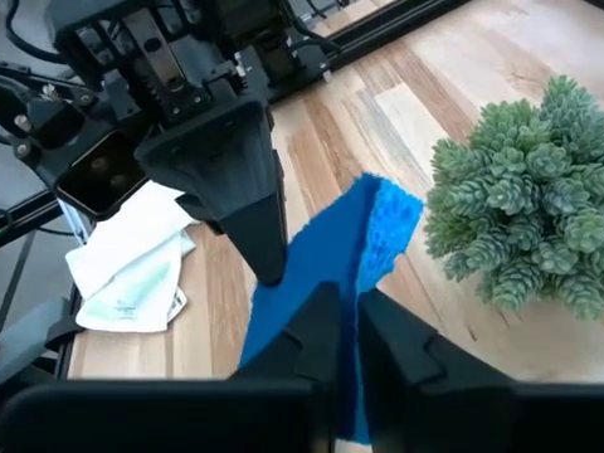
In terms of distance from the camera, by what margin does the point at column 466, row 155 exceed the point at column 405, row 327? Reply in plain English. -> The front-to-back separation from the point at column 405, row 327 back to the point at column 466, row 155 is 17.3 centimeters.
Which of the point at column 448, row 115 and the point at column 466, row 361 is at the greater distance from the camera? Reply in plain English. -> Of the point at column 448, row 115 and the point at column 466, row 361, the one with the larger depth is the point at column 448, row 115.
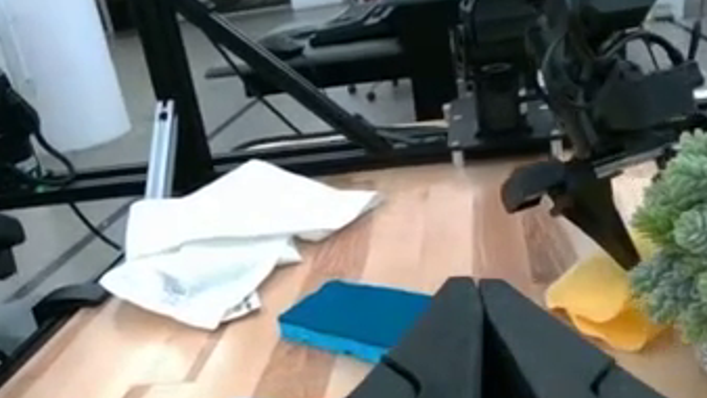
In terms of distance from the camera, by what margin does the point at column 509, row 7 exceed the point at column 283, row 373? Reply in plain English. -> The front-to-back separation from the point at column 283, row 373 back to the point at column 509, row 7 is 23.5 centimeters.
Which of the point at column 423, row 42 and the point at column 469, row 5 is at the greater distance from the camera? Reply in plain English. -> Of the point at column 423, row 42 and the point at column 469, row 5, the one with the larger depth is the point at column 423, row 42.
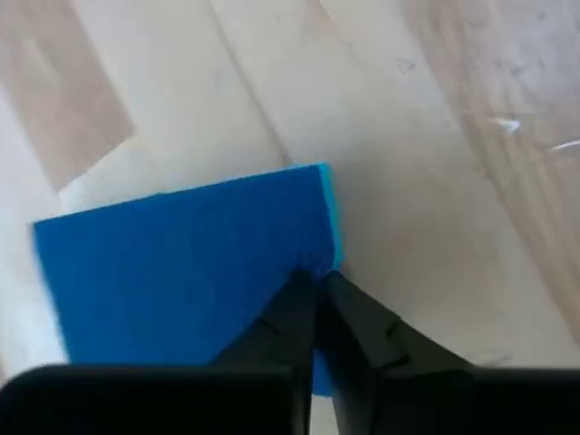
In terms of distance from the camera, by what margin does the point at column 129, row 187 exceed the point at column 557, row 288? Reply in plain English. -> The front-to-back separation from the point at column 557, row 288 back to the point at column 129, row 187 is 3.9 centimeters.
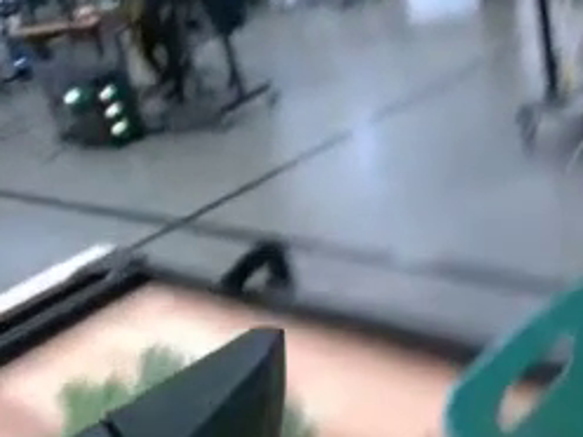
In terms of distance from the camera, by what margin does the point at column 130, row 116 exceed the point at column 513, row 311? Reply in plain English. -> The front-to-back separation from the point at column 513, row 311 back to the point at column 130, row 116 is 326.4 centimeters.
